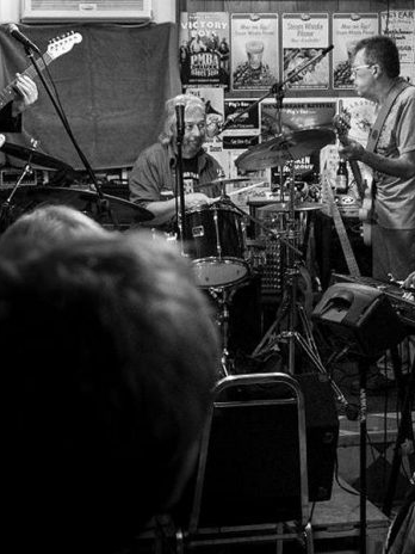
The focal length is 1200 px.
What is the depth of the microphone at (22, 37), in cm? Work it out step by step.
Edge pixels: (9, 23), (39, 55)
True span across the view: about 18.6 cm
Span in pixels = sqrt((39 - 9)^2 + (55 - 23)^2) = 44 px
Distance from the camera = focal length * true span / span in pixels = 1200 * 18.6 / 44 = 507.3 cm
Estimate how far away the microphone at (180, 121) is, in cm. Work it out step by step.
Edge pixels: (180, 103), (180, 137)
True span across the view: about 16.5 cm
Span in pixels = 137 - 103 = 34 px
Distance from the camera = focal length * true span / span in pixels = 1200 * 16.5 / 34 = 582.4 cm
